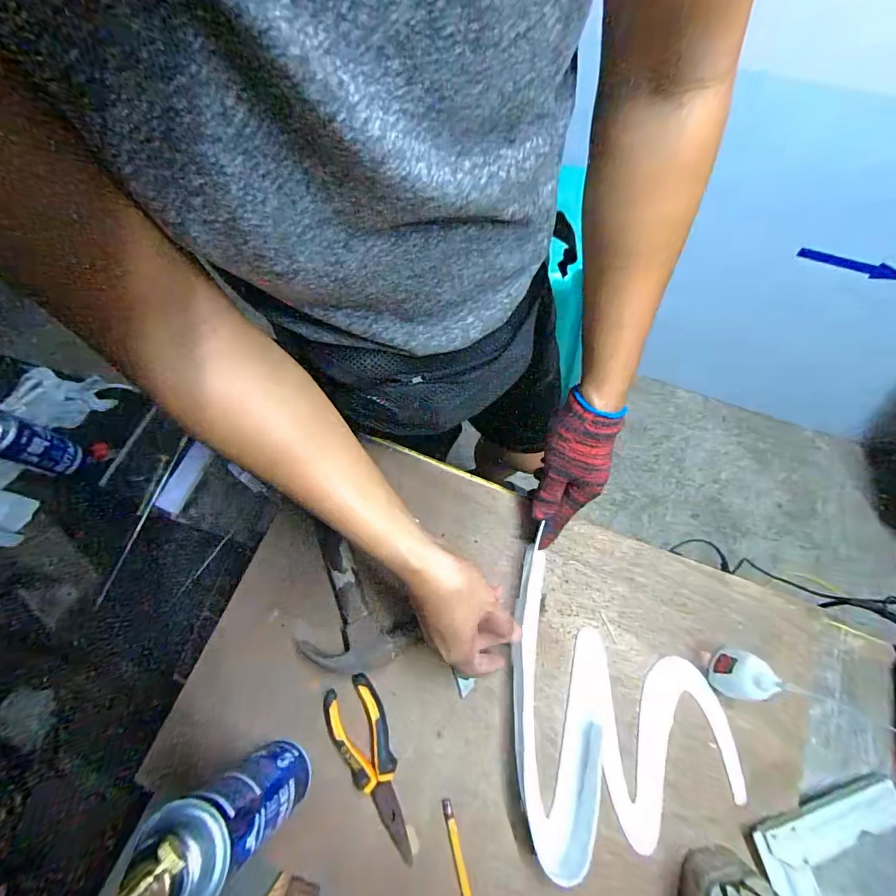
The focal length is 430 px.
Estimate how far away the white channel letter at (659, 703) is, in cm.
43.2
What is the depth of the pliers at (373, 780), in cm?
42.0
